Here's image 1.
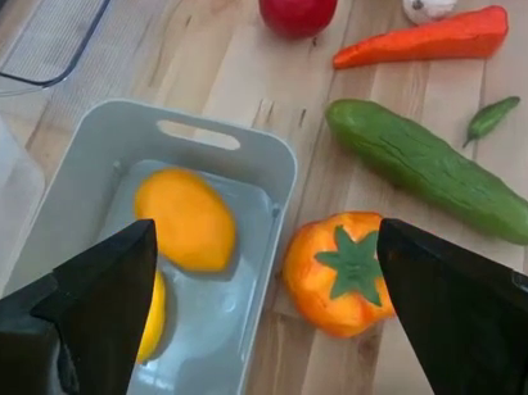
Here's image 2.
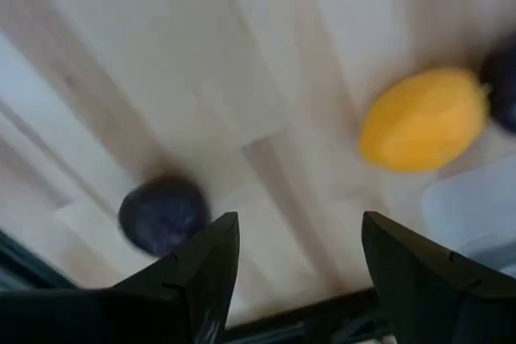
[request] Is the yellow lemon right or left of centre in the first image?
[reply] left
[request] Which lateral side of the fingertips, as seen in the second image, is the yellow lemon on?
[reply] right
